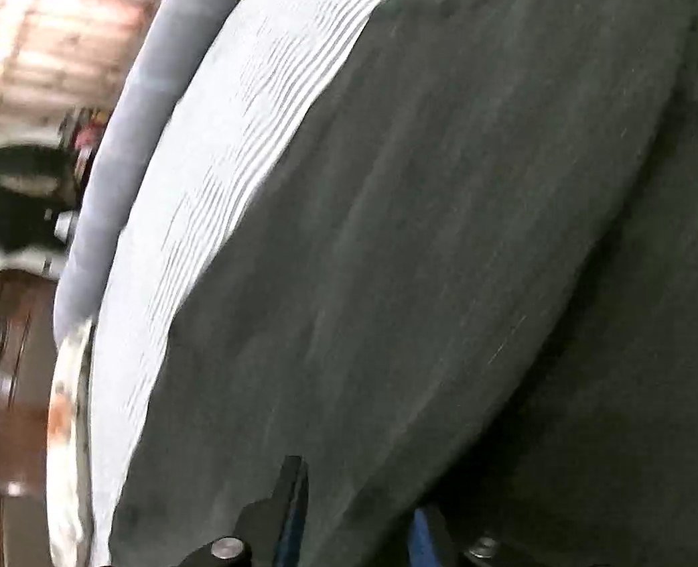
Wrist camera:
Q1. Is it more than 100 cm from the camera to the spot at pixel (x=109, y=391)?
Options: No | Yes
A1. No

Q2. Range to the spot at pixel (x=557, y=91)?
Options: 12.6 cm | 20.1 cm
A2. 12.6 cm

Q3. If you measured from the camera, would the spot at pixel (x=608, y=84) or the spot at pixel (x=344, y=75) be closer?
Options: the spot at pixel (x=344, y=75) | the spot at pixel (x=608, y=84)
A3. the spot at pixel (x=608, y=84)

